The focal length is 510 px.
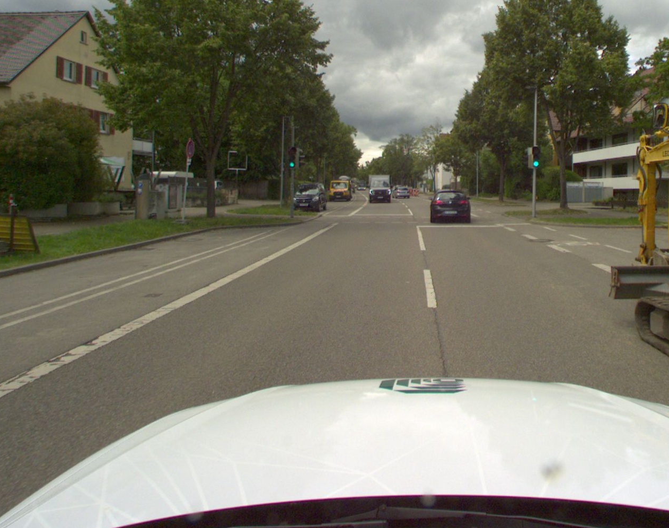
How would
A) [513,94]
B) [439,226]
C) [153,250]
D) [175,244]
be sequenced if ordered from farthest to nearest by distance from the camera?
[513,94] > [439,226] > [175,244] > [153,250]

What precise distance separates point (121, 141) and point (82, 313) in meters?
33.3

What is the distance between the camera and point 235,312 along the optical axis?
6.78 meters

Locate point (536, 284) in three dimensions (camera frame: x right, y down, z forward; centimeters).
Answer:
(315, 34, 771)

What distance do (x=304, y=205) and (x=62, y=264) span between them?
20.3 meters

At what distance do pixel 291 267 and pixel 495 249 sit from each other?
5.03 meters

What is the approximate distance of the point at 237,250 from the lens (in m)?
13.2

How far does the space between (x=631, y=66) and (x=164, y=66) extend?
22.8 m

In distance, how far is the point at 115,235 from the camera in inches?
596

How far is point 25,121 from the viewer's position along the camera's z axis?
1851cm

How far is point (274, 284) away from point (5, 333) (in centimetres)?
346

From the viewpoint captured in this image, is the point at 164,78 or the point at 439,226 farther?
the point at 439,226

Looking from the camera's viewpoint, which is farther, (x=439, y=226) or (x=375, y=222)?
(x=375, y=222)

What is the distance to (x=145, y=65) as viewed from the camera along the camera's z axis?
1643cm

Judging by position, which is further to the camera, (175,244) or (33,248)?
(175,244)

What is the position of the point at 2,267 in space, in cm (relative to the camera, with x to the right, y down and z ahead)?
(-576, -3, 1031)

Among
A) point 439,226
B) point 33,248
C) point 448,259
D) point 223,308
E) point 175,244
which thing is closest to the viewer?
point 223,308

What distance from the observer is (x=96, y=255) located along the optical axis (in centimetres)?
1247

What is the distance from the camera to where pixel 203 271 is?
10.2m

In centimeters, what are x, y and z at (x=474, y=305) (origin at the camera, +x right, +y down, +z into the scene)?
(183, 53, 655)

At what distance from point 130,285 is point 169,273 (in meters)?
1.20

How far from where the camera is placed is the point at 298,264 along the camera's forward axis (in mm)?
10539

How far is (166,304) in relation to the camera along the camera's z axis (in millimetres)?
7443
